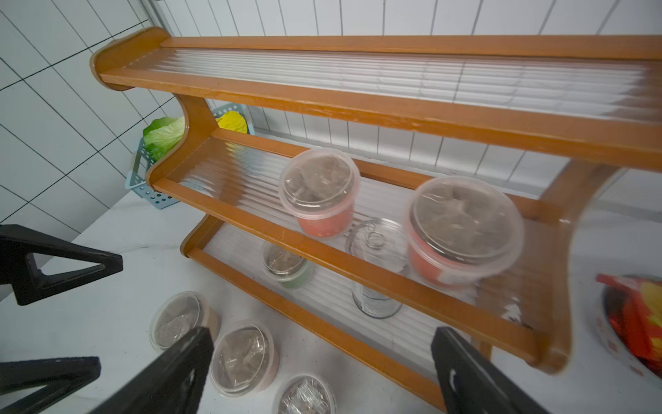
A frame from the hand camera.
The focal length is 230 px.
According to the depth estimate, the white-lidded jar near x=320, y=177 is 22.4 cm from the camera.
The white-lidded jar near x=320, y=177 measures 7.6 cm across.
